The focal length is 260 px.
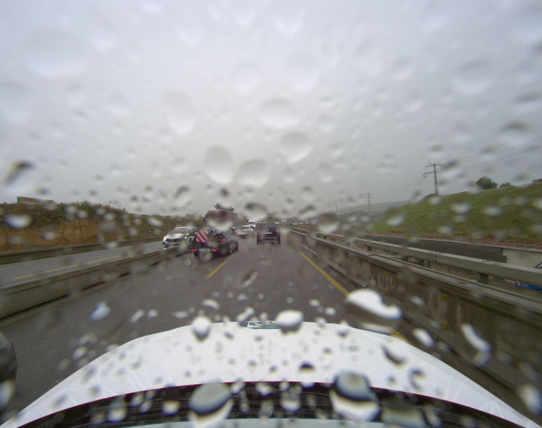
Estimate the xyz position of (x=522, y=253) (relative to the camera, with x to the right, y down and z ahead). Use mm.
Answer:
(39132, 6201, 43209)

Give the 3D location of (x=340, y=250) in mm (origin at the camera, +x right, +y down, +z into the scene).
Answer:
(1989, 1043, 7780)

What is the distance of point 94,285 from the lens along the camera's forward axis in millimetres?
6656

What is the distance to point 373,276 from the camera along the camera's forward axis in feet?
17.3

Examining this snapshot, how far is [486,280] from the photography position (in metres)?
3.77

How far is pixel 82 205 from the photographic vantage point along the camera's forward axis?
28.3 metres

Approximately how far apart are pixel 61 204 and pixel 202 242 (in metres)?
24.6

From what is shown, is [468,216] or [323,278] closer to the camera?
[323,278]

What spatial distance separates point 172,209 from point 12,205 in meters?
21.5

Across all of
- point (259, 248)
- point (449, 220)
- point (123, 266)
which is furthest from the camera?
point (449, 220)

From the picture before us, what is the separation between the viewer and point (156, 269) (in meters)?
10.3

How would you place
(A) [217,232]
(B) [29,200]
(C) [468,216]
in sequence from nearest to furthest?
1. (A) [217,232]
2. (B) [29,200]
3. (C) [468,216]

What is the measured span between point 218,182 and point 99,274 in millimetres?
5709

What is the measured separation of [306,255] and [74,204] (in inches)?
1077

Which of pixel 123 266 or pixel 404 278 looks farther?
pixel 123 266

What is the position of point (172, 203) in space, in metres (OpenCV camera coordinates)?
(-4.15, -0.44, 10.72)

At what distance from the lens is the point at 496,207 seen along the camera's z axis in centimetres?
6470

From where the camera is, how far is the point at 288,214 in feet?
102

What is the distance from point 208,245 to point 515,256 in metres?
53.8

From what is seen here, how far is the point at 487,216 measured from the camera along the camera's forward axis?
63447 mm

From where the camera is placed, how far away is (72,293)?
221 inches

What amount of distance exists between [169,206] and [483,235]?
65.6m

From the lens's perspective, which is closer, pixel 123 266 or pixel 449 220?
pixel 123 266
